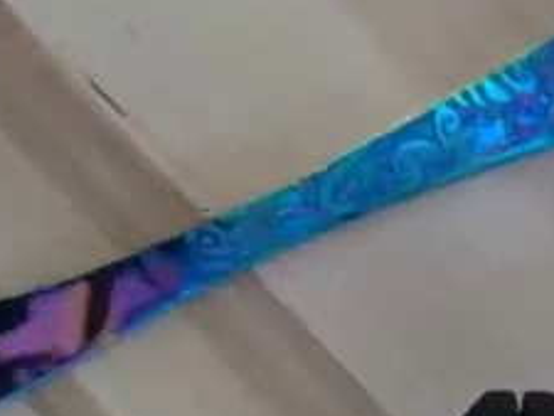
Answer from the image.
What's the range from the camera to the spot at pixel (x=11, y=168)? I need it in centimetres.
17.5 centimetres
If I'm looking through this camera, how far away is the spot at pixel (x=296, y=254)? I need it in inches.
5.9 inches
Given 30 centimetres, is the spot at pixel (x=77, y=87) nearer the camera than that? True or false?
true
